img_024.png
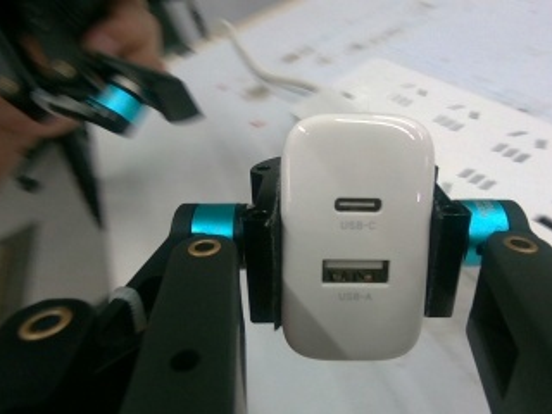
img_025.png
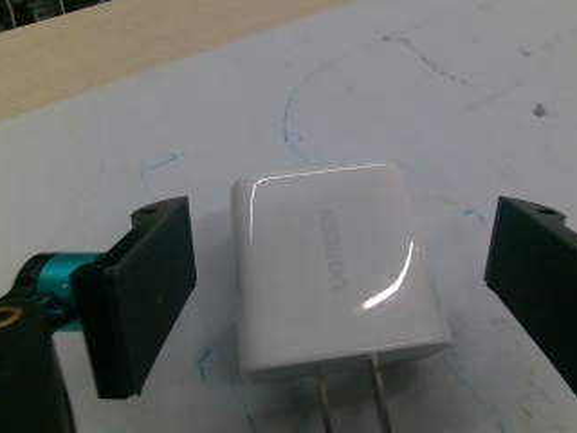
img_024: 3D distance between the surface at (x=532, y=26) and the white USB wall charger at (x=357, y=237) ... 348 mm.
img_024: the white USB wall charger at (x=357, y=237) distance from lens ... 75 mm.
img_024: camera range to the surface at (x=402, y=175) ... 73 mm.
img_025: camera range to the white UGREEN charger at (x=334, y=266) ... 93 mm.
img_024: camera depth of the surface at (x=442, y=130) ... 211 mm.
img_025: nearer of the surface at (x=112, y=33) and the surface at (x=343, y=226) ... The surface at (x=343, y=226).
